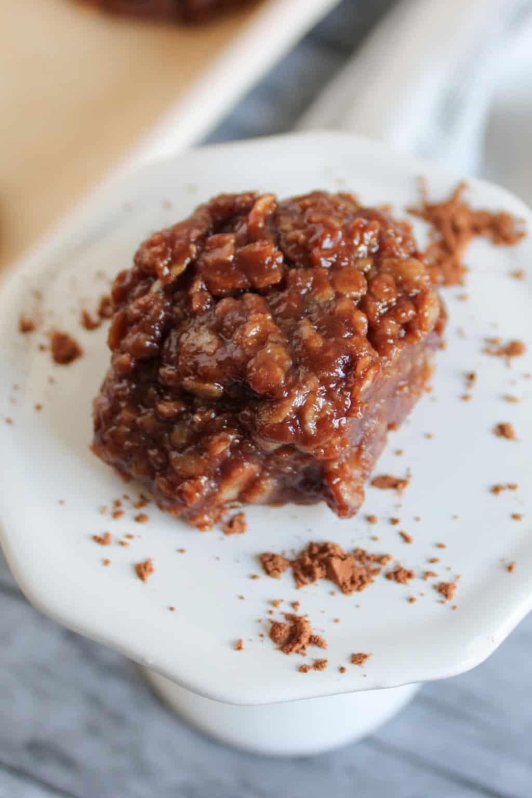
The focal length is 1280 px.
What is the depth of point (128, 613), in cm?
22.7
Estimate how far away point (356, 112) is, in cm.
34.9
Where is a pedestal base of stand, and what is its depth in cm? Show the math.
Position in the image: (284, 718)
Opposite edges: (153, 689), (397, 711)
Span in pixels = sqrt((397 - 153)^2 + (711 - 689)^2) = 245 px
Physical span ≈ 5.2 cm
Distance from the camera = focal length * physical span / span in pixels = 1280 * 5.2 / 245 = 27.2 cm
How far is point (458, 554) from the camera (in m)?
0.234
